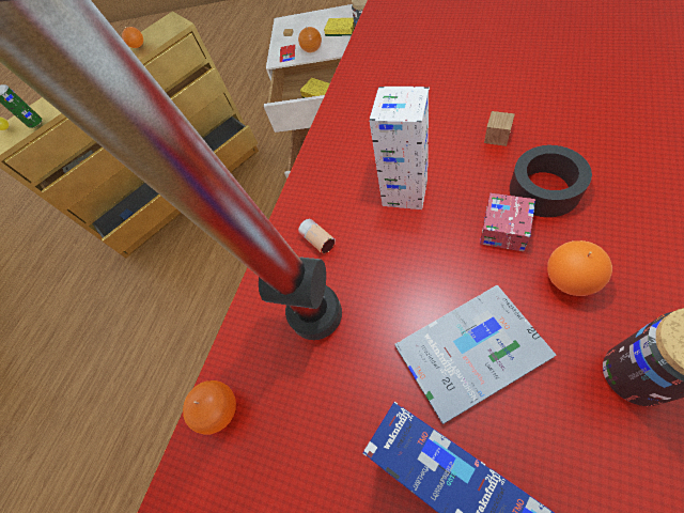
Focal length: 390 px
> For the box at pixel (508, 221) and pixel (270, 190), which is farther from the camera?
pixel (270, 190)
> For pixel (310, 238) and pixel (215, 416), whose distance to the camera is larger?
pixel (310, 238)
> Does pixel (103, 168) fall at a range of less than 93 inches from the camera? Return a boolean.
true
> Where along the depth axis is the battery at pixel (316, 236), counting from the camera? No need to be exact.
26 inches
